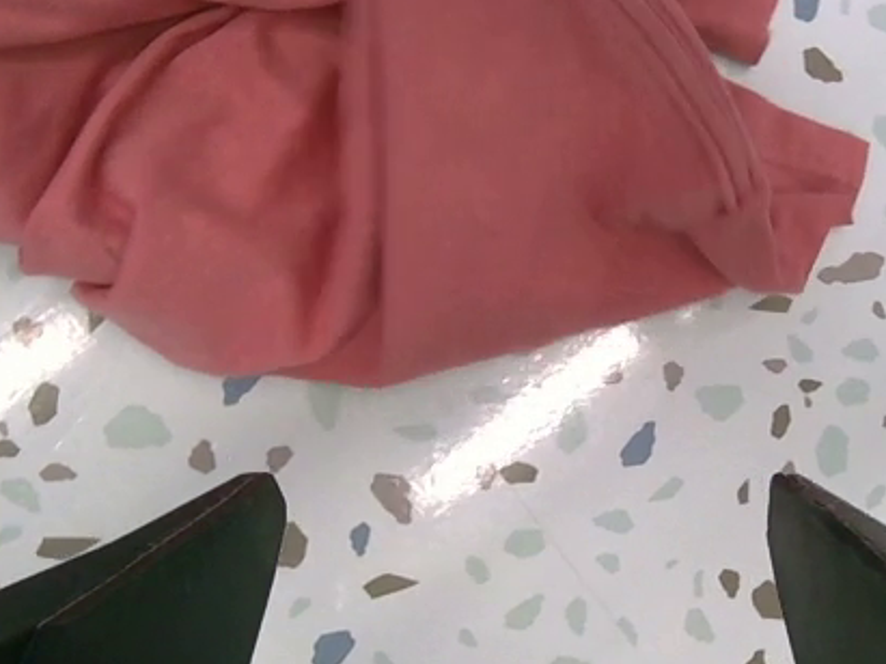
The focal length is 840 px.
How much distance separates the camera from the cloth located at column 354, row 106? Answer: approximately 255 mm
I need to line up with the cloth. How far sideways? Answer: left 56 mm
